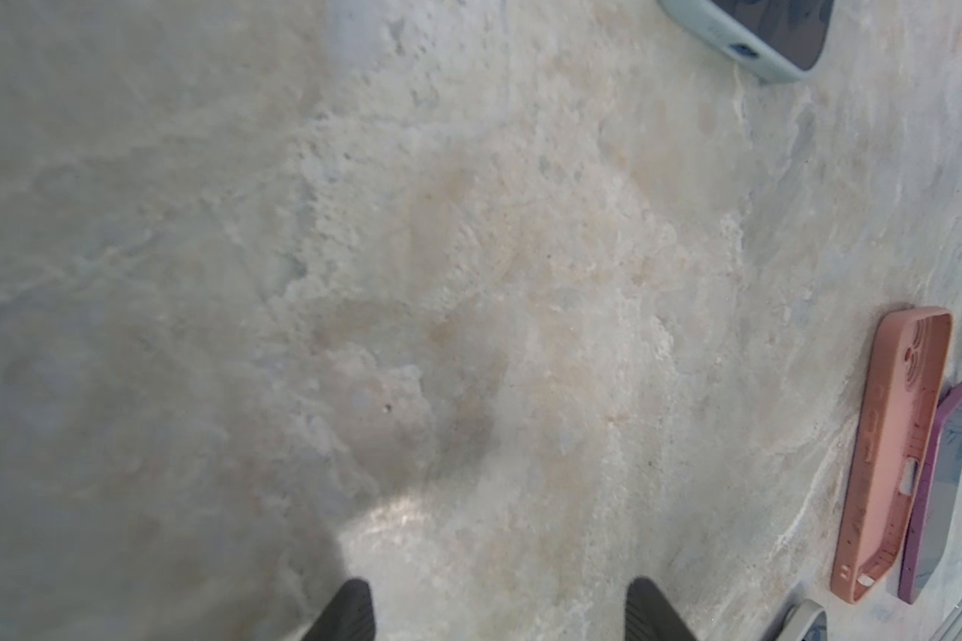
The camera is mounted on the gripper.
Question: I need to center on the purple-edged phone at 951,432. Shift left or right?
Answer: right

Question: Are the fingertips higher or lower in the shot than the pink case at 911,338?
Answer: lower

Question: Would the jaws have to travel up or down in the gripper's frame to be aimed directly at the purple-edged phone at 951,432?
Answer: down

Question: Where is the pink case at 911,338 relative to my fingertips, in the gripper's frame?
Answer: right: 22.1 centimetres, down: 3.9 centimetres, forward: 16.7 centimetres

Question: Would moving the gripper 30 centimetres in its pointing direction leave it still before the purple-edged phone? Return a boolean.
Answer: false

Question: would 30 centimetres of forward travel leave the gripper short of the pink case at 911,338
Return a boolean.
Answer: false

